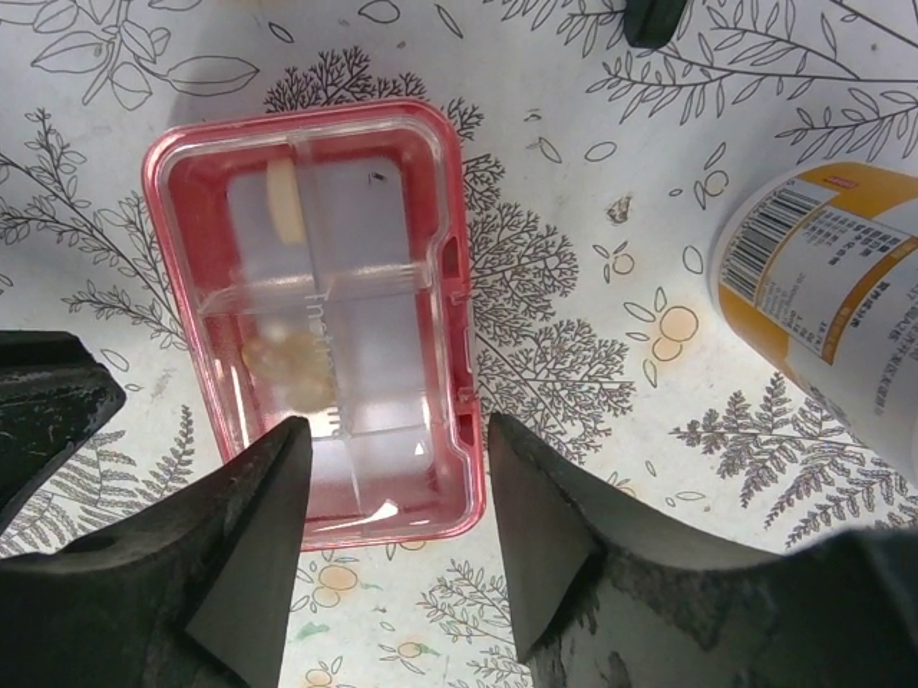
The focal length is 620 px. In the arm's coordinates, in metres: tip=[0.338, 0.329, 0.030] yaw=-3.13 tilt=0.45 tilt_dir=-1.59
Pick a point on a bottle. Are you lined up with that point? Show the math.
Bottle: at (858, 261)
Where the gripper would land: (398, 392)
Gap right in the image ≈ 0.085 m
Gap up in the image ≈ 0.046 m
Image right, in the arm's axes = (cos(yaw), sin(yaw)) = (cos(-3.13), sin(-3.13)) = (-1.000, -0.012)
Image up, in the arm's axes = (-sin(yaw), cos(yaw)) = (0.012, -1.000)
Move = gap right · image right + gap up · image up = 0.085 · (-1.000, -0.012) + 0.046 · (0.012, -1.000) = (-0.084, -0.047) m
Goal = tip + move = (0.338, 0.329) + (-0.084, -0.047) = (0.254, 0.282) m
Length of the move = √((-0.084)² + (-0.047)²) = 0.096 m
Lined up (within 0.02 m)? 0.096 ≥ 0.02, so no
